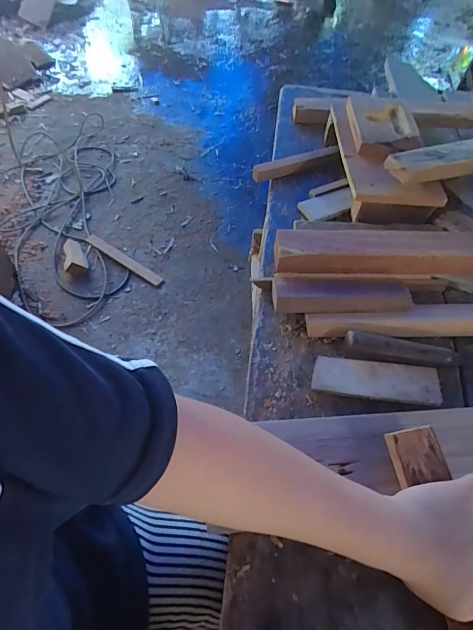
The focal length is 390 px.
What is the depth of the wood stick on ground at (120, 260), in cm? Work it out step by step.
Opposite edges: (88, 236), (161, 284)
Real span ≈ 32.4 cm
Span in pixels = √((161 - 88)² + (284 - 236)²) = 87 px
Distance = focal length · real span / span in pixels = 390 · 32.4 / 87 = 145.2 cm
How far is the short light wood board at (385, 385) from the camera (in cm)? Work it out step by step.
Opposite edges: (312, 374), (441, 389)
Real span ≈ 15.8 cm
Span in pixels = √((441 - 312)² + (389 - 374)²) = 130 px
Distance = focal length · real span / span in pixels = 390 · 15.8 / 130 = 47.4 cm
